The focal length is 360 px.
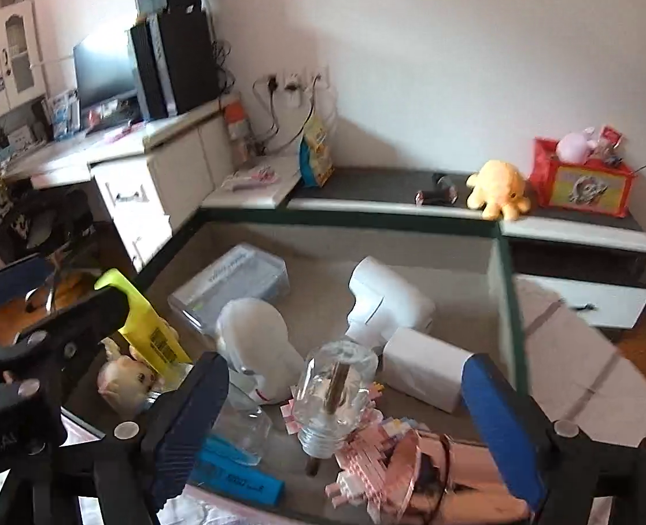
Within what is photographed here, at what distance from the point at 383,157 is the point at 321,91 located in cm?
33.5

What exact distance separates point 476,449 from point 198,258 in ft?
0.95

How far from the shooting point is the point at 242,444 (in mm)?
162

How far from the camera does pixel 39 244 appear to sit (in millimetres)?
1278

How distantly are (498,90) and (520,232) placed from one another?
50.6cm

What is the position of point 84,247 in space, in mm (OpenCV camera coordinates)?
(-1360, -86, 1703)

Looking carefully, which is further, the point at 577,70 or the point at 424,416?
the point at 577,70

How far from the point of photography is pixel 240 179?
121.3cm

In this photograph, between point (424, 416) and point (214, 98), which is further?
point (214, 98)

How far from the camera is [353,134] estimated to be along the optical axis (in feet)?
4.10

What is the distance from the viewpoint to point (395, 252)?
1.003 ft

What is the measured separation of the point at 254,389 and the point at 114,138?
118.2 cm

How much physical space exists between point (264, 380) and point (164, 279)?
0.15m

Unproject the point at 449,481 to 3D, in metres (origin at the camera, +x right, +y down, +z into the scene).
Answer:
(0.044, 0.079, 0.105)

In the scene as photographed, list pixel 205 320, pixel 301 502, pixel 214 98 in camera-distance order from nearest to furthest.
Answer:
pixel 301 502 → pixel 205 320 → pixel 214 98

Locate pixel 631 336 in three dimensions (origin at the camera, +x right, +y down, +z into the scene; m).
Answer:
(1.142, 0.275, 0.933)

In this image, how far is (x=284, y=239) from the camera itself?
33.1 cm

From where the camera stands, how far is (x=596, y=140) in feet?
2.77

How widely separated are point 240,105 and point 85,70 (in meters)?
0.87

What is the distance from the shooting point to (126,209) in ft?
3.48

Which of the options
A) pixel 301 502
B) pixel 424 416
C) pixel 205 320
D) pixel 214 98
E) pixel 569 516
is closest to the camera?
pixel 569 516

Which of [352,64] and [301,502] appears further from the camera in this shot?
[352,64]

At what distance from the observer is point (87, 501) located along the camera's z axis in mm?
159
